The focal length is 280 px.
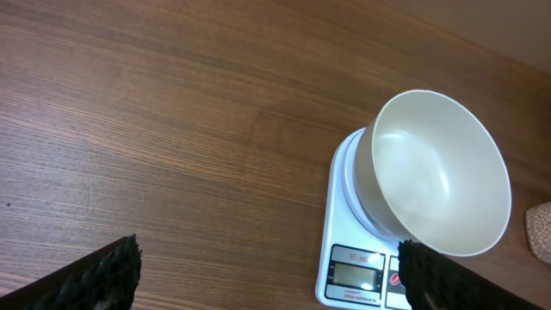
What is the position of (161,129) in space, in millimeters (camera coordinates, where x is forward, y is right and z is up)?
(305, -126, 29)

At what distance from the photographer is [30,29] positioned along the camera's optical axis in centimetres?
29.8

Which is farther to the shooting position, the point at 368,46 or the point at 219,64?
the point at 368,46

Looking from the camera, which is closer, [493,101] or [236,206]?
[236,206]

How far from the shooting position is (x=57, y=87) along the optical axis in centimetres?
28.7

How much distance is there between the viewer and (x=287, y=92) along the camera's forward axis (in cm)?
37.0

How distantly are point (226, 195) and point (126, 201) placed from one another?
98mm

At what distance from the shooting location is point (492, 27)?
1.633 feet

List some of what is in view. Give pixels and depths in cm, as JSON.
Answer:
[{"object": "scale", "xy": [357, 275], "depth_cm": 29.7}, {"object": "bowl", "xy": [439, 172], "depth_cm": 34.0}]

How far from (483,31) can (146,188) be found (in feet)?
2.019

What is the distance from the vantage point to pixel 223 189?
303 millimetres

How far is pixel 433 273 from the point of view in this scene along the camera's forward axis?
0.080 m

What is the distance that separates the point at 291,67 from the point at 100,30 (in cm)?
23.5

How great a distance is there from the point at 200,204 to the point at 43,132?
0.167 meters

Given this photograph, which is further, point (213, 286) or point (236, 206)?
point (236, 206)

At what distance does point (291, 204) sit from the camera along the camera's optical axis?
0.321m

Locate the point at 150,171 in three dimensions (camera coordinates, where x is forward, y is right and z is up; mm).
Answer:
(287, -130, -17)

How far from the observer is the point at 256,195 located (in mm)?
312
